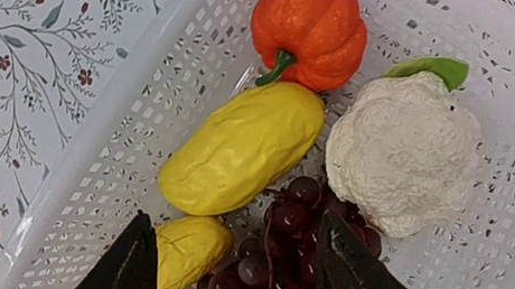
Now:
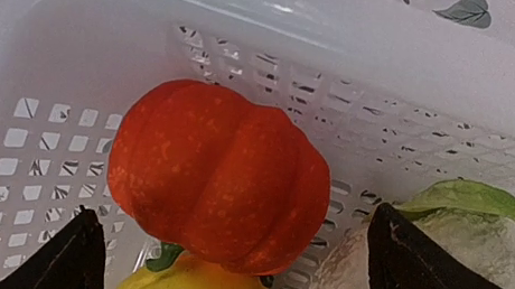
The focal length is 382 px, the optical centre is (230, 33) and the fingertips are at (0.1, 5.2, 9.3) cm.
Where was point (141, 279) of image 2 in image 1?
[252, 89]
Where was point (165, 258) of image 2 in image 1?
[275, 71]
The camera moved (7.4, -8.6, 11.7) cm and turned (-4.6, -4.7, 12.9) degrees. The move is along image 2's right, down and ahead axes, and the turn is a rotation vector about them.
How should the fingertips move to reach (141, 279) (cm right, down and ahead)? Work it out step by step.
Match in image 1: (252, 89)
Lens distortion: too large to triangulate
Depth ≈ 12.4 cm
Right of the camera ≈ -3.4 cm
Down from the camera ≈ 9.5 cm
From the fingertips = (right, down, depth) − fingertips = (-3.4, 9.5, 12.4) − (0.1, 5.2, 9.3) = (-3.5, 4.3, 3.1) cm
Between the fingers? no
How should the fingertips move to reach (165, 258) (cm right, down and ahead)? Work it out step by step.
Match in image 1: (275, 71)
Lens distortion: too large to triangulate
Depth ≈ 12.2 cm
Right of the camera ≈ -2.4 cm
Down from the camera ≈ 8.2 cm
From the fingertips = (right, down, depth) − fingertips = (-2.4, 8.2, 12.2) − (0.1, 5.2, 9.3) = (-2.5, 3.0, 2.9) cm
Between the fingers? no
